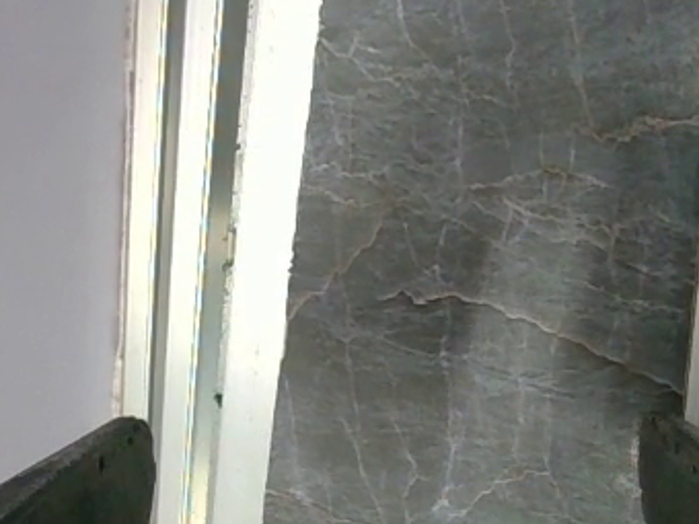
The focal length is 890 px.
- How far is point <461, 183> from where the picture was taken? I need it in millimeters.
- 153 mm
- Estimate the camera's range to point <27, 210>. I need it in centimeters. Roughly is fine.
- 23 cm
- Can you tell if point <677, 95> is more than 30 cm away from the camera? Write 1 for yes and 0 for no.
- 0
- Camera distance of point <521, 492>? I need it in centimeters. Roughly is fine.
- 16 cm
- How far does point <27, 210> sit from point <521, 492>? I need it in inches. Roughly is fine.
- 6 in
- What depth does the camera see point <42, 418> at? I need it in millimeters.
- 255 mm
